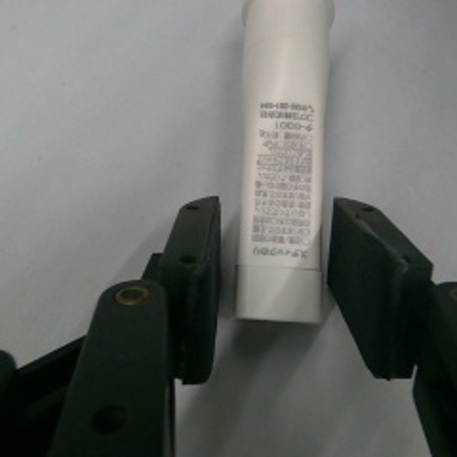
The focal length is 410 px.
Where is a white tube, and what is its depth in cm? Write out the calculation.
Location: (284, 65)
Edges: (244, 159), (320, 161)
Apparent size = √((320 - 244)² + (161 - 159)²) = 76 px
Physical size ≈ 1.8 cm
Depth = focal length · physical size / apparent size = 410 · 1.8 / 76 = 9.7 cm
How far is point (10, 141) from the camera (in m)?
0.115
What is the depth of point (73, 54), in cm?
12.4
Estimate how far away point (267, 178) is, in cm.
9.6
